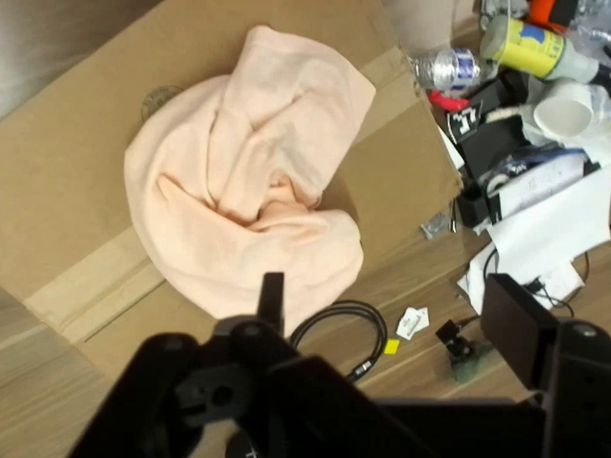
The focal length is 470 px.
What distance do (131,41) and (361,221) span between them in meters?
0.299

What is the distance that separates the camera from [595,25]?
74.8 centimetres

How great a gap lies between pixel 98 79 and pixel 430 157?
13.87 inches

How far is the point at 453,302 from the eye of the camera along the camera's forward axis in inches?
39.06

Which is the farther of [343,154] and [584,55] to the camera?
[584,55]

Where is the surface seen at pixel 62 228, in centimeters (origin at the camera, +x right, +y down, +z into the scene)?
(-23.1, -0.1, 44.0)

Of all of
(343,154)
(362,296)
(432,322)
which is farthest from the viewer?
(432,322)

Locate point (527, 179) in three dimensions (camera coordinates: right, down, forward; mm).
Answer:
(400, -89, 847)

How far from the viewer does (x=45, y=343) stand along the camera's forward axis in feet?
2.505

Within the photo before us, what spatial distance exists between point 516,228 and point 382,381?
42.9cm

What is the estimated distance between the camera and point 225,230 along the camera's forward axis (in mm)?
439

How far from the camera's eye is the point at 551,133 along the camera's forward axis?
0.795 m

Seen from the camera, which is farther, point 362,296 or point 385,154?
point 362,296

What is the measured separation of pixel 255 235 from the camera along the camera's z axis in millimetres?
441

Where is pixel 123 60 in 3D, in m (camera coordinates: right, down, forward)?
(-0.158, -0.147, 0.406)

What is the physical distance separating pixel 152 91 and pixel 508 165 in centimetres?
66.1

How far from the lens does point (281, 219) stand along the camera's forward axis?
44.7cm

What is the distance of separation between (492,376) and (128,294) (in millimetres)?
935

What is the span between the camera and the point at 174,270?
0.457 meters

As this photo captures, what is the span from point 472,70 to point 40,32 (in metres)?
0.627

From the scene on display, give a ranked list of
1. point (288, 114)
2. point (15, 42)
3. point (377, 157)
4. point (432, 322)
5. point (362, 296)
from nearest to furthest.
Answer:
1. point (288, 114)
2. point (377, 157)
3. point (15, 42)
4. point (362, 296)
5. point (432, 322)

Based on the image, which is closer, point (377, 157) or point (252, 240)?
point (252, 240)

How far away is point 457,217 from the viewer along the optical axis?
0.909 m
